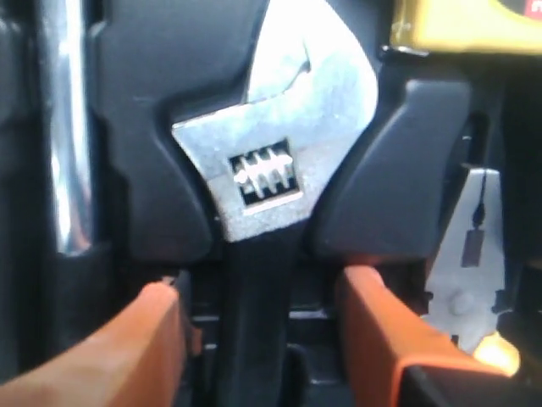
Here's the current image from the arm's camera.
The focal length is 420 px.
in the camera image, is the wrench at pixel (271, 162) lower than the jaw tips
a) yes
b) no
b)
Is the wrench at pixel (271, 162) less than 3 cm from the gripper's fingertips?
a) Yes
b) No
b)
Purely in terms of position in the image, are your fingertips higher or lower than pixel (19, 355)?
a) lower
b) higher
b)
